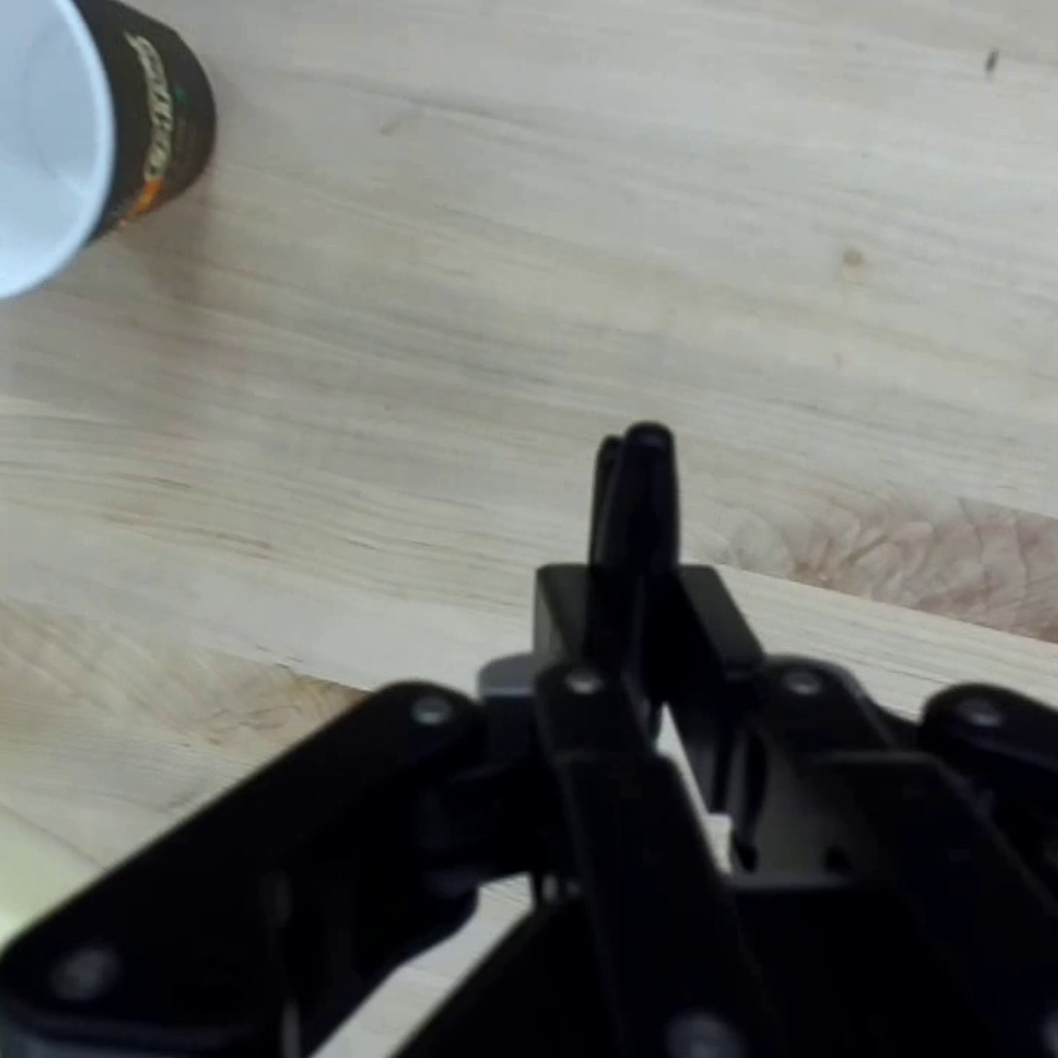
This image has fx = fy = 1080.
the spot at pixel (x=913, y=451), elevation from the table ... 0.0 inches
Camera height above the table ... 14.1 inches
